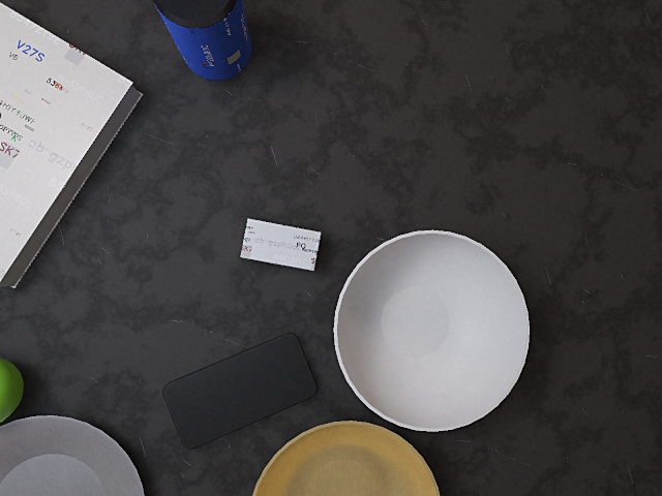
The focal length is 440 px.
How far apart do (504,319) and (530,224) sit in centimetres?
12.0

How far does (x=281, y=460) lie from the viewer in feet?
1.412

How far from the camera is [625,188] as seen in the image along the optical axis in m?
0.506

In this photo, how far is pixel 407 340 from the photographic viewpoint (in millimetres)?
473

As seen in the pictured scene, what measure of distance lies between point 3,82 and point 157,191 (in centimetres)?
17.5

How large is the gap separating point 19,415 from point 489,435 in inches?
19.20

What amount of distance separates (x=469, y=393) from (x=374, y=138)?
0.284 metres

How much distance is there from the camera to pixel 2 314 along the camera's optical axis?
1.469 ft

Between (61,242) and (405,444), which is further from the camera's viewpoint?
(61,242)

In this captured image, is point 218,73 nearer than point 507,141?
Yes

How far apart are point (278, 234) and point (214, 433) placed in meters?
0.213

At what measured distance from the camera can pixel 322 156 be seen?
0.482 metres

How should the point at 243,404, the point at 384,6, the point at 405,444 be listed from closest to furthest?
the point at 405,444
the point at 243,404
the point at 384,6

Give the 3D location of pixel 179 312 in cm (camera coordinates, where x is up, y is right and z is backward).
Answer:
(-6.8, -15.8, -46.1)

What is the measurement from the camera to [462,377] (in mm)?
456

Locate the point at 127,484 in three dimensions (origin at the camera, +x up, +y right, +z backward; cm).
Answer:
(-23.2, -20.0, -43.4)

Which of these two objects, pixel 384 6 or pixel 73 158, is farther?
pixel 384 6

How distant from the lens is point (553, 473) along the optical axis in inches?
18.91

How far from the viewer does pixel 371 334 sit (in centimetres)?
46.8

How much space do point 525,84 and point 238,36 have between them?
0.322 m

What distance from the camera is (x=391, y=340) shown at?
0.472 m

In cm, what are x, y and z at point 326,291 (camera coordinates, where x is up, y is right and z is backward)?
(-4.7, -0.5, -47.3)

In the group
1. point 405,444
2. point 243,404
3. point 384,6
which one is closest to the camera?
point 405,444
